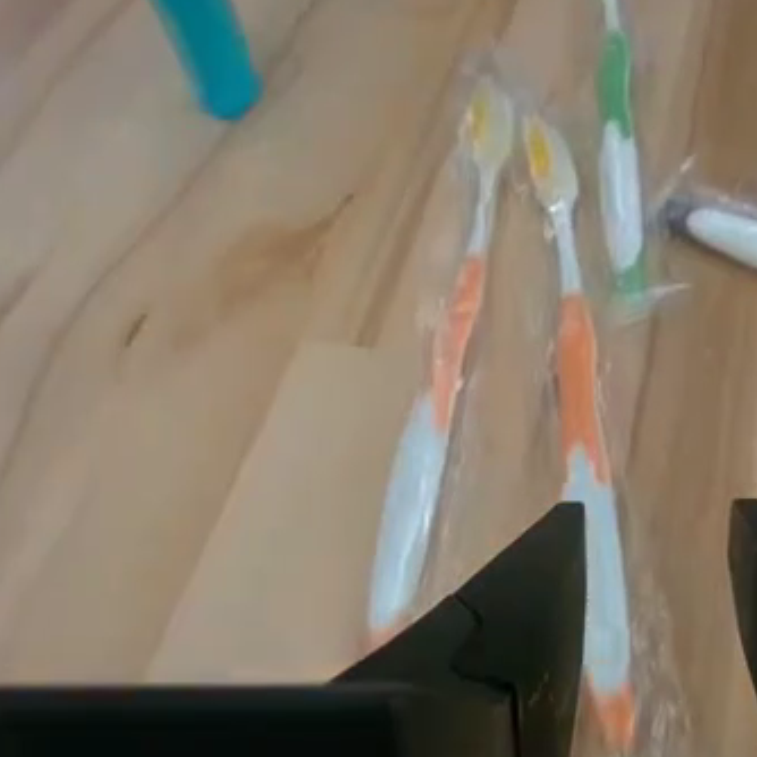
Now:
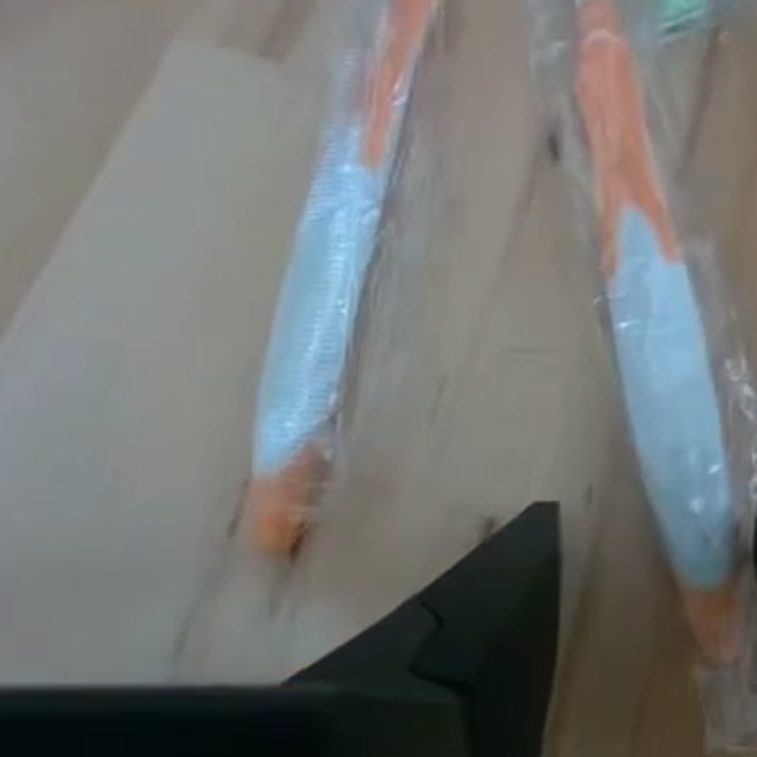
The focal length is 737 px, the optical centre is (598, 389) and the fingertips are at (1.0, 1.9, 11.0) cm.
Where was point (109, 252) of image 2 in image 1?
[268, 488]
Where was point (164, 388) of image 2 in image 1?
[308, 573]
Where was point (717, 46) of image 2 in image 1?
[658, 326]
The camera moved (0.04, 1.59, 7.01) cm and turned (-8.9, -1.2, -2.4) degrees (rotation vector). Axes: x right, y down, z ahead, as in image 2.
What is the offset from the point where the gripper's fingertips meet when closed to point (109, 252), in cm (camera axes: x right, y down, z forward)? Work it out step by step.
In image 1: (268, 488)
Lens distortion: small
Corrected for the turn = (268, 488) rotated by (8.9, 1.2, 2.4) degrees = (287, 359)
Shift in x = 287 − 109 = 178 px
Pixels from centre = 287 − 598 = -311 px
Depth = (focal length × move right − pixels from centre × move ahead) / shift = (737 × 0.04 − (-311) × 7.01) / 178 = (29.48 − (-2180.11)) / 178 = 2209.59 / 178 = 12.4 cm
Right of the camera = (x − centre x) × depth / focal length = (109 − 598) × 12.4 / 737 = -8.2 cm
Down from the camera = (y − centre y) × depth / focal length = (252 − 389) × 12.4 / 737 = -2.3 cm
From the fingertips = (right, down, depth) − fingertips = (-8.2, -2.3, 12.4) − (1.0, 1.9, 11.0) = (-9.2, -4.2, 1.4) cm
Between the fingers? no
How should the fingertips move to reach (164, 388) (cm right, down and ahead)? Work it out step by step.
In image 1: (308, 573)
Lens distortion: small
Corrected for the turn = (308, 573) rotated by (8.9, 1.2, 2.4) degrees = (328, 443)
Shift in x = 328 − 164 = 164 px
Pixels from centre = 328 − 598 = -270 px
Depth = (focal length × move right − pixels from centre × move ahead) / shift = (737 × 0.04 − (-270) × 7.01) / 164 = (29.48 − (-1892.7)) / 164 = 1922.18 / 164 = 11.7 cm
Right of the camera = (x − centre x) × depth / focal length = (164 − 598) × 11.7 / 737 = -6.9 cm
Down from the camera = (y − centre y) × depth / focal length = (388 − 389) × 11.7 / 737 = 0.0 cm
From the fingertips = (right, down, depth) − fingertips = (-6.9, 0.0, 11.7) − (1.0, 1.9, 11.0) = (-7.9, -1.9, 0.7) cm
Between the fingers? no
